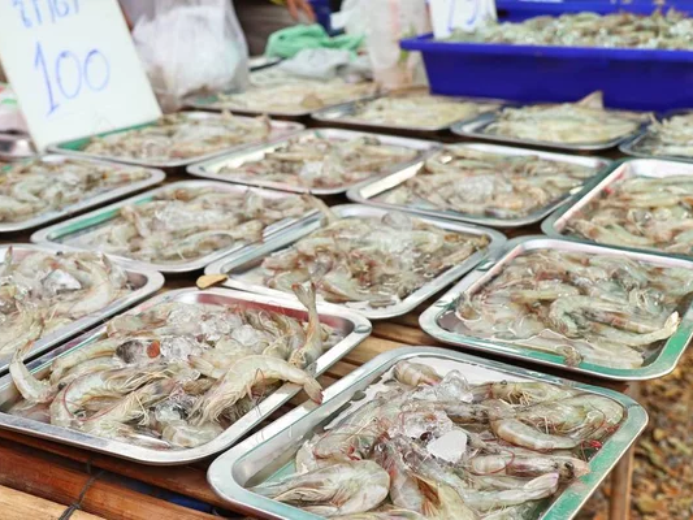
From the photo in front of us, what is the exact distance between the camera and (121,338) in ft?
5.92

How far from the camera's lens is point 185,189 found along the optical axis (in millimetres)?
2850

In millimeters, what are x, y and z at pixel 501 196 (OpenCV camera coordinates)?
(493, -201, 2585)

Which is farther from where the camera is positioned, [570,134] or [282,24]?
[282,24]

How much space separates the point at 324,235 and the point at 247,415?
87 cm

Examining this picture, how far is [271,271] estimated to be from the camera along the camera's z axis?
2.26 m

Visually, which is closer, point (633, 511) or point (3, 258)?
point (3, 258)

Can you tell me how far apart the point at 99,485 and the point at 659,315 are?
127 centimetres

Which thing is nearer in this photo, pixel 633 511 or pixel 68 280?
pixel 68 280

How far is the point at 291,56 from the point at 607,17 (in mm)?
1908

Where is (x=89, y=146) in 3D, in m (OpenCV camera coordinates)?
(-1.08, -0.48, 3.41)

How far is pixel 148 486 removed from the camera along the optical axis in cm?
149

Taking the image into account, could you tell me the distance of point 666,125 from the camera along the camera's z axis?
10.5 feet

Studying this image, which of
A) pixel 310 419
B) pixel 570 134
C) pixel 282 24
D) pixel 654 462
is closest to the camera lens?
pixel 310 419

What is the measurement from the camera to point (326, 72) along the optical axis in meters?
4.56

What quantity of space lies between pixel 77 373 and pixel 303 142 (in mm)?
1876

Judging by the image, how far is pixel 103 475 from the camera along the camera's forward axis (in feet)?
4.91

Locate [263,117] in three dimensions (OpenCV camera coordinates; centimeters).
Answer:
(-36, -62, 357)

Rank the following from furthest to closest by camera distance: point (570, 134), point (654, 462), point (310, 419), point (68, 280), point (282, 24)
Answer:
point (282, 24) > point (654, 462) > point (570, 134) > point (68, 280) > point (310, 419)

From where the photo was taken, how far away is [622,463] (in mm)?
2406

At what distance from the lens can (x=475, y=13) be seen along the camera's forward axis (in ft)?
14.0

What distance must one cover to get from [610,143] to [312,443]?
208 centimetres

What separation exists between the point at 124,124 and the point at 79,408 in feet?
7.56
